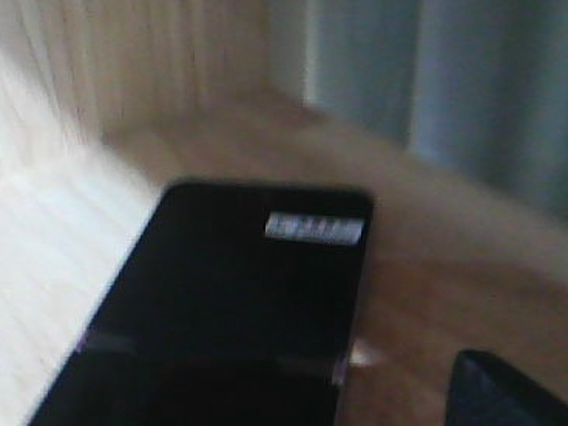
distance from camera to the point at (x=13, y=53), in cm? ~28.9 cm
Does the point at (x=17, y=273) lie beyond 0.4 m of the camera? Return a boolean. false
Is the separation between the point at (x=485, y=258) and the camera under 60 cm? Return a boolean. true
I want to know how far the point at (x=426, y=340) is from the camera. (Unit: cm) ~23.6 cm
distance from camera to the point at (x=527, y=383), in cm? ~10.6 cm
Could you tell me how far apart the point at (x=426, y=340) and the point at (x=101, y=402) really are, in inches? ~3.9 in
